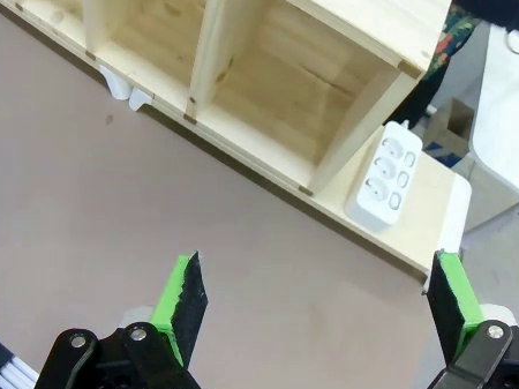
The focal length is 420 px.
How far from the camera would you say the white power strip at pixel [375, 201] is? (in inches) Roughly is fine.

23 in.

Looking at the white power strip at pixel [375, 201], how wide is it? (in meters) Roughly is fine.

0.07 m.

